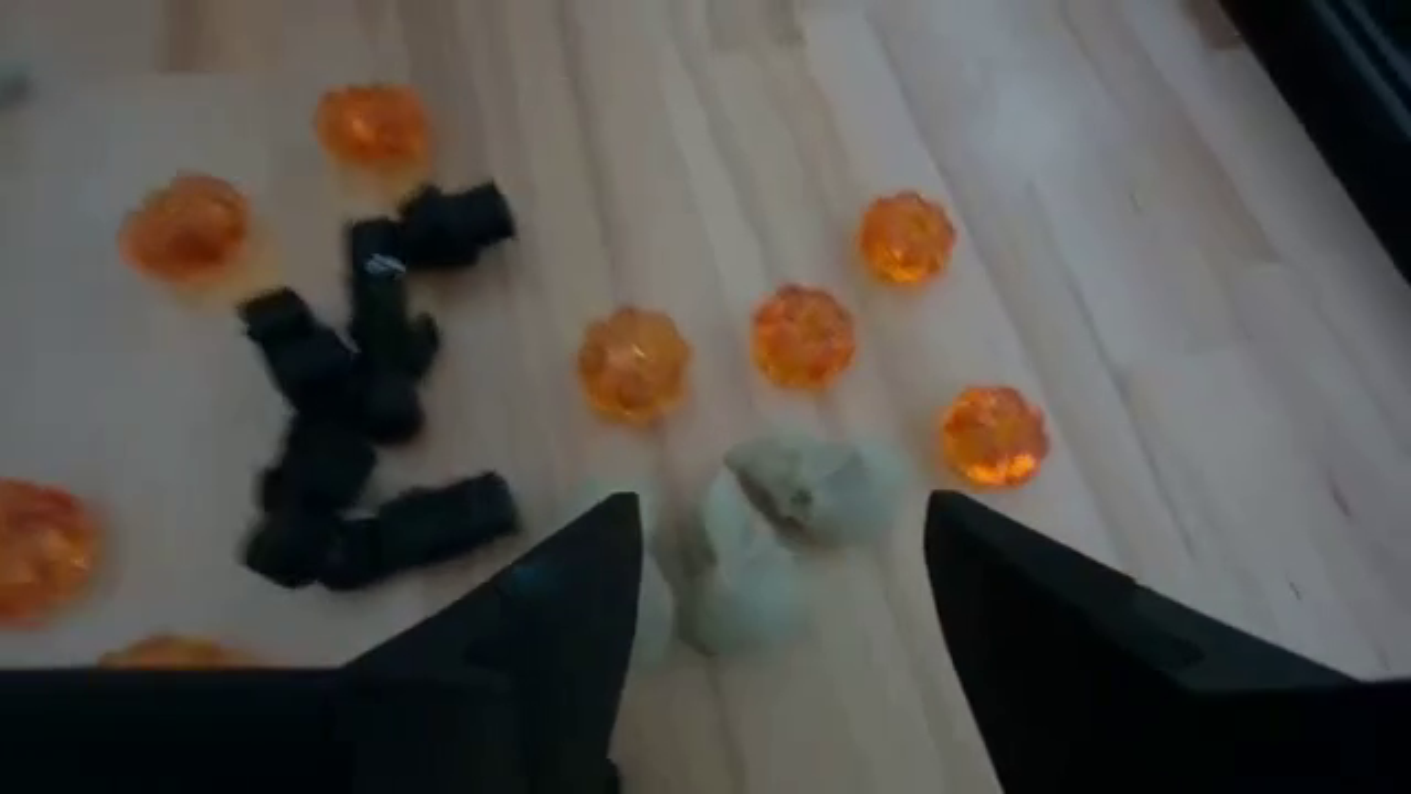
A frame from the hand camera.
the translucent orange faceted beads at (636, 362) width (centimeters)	2.2
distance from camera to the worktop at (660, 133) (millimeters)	182
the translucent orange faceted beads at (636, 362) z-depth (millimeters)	146
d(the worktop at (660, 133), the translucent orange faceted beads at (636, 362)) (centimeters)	7.0
